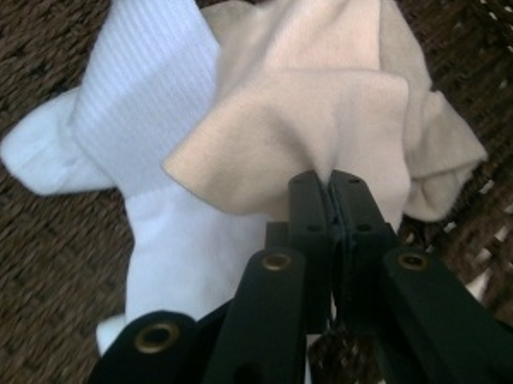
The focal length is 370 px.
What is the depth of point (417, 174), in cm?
17.9
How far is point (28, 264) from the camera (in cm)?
16.7
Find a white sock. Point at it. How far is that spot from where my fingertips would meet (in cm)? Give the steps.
Where the fingertips would meet: at (322, 199), depth ≈ 11.2 cm
White sock: at (43, 158), depth ≈ 15.8 cm
Ahead = object depth − fingertip depth = 15.8 − 11.2 = 4.6 cm
Right of the fingertips ≈ -11.5 cm
Down from the fingertips ≈ -1.5 cm
Distance = √(ahead² + right² + down²) = √(4.6² + (-11.5)² + (-1.5)²) = 12.5 cm
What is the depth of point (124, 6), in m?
0.15
